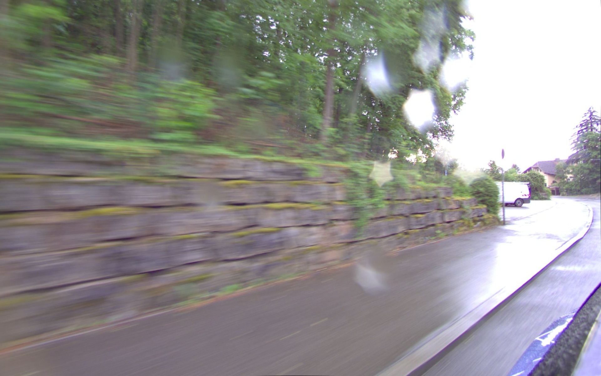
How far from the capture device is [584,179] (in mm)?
79603

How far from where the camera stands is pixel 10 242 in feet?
9.32

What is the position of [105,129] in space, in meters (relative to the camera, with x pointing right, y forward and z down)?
(-2.68, 4.35, -0.74)

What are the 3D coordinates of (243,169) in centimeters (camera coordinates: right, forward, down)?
(-81, 473, -22)

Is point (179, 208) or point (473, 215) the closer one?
point (179, 208)

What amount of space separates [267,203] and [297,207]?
0.53m

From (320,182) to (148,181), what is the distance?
9.85ft

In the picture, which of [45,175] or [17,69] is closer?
[45,175]

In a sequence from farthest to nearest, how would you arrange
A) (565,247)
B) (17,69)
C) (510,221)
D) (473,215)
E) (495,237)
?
(510,221), (473,215), (495,237), (565,247), (17,69)

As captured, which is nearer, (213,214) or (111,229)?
(111,229)

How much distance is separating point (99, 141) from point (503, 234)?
9.96m

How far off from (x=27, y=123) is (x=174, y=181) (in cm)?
168

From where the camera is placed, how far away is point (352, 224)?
20.2 ft

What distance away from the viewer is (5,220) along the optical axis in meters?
2.91

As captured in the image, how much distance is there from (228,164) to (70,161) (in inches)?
74.8

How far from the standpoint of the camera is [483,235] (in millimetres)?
8632

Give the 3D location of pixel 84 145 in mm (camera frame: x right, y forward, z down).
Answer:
(-2298, 3361, -407)

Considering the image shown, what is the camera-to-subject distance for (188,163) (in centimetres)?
419

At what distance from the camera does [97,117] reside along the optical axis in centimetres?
451

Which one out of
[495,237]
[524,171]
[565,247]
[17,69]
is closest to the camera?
[17,69]

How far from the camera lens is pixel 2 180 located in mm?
2947

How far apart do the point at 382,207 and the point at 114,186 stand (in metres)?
5.27

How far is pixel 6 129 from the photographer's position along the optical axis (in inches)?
132
